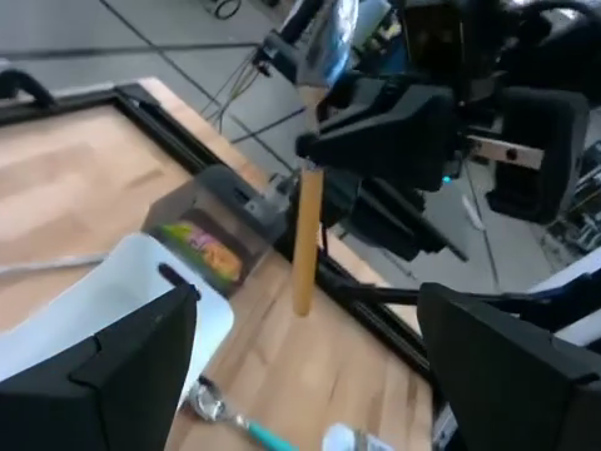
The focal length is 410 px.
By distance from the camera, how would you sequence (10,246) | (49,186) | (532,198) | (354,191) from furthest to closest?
(354,191) > (49,186) > (10,246) > (532,198)

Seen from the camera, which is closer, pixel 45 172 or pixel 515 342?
pixel 515 342

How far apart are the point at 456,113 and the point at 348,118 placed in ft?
0.211

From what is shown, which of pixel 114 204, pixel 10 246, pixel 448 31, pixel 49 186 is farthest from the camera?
pixel 114 204

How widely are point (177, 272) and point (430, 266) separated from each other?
2.793 m

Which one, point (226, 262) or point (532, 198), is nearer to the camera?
point (532, 198)

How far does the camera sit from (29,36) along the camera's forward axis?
7.269 ft

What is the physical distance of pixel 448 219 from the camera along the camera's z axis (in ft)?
3.950

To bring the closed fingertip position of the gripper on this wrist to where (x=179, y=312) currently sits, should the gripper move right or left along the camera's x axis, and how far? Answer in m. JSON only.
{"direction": "left", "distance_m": 0.030}

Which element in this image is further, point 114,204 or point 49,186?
point 114,204

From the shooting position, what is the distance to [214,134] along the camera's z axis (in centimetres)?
78.9

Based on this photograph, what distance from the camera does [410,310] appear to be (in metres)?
0.816

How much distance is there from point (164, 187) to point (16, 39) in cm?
226.5

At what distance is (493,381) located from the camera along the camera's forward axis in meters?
0.079

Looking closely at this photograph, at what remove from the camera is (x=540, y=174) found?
0.698ft

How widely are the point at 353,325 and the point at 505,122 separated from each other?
508 millimetres

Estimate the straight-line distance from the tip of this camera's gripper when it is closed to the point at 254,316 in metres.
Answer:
0.452

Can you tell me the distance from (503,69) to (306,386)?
41.3cm

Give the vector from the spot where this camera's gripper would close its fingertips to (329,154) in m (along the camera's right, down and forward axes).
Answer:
(0.013, -0.059, 0.117)

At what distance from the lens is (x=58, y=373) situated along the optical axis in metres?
0.058

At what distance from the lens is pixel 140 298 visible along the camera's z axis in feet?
1.429

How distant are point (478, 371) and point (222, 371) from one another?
1.359 ft

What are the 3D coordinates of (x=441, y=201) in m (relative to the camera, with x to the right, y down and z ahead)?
(0.431, -0.075, 1.280)

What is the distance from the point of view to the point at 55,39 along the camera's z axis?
235.8cm

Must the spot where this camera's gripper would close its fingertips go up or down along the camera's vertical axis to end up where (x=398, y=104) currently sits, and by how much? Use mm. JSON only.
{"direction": "up", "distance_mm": 91}

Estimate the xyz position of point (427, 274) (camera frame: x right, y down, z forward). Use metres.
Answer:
(0.869, 0.341, 2.854)

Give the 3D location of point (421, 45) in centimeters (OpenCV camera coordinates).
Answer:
(7.7, -11.5, 26.6)
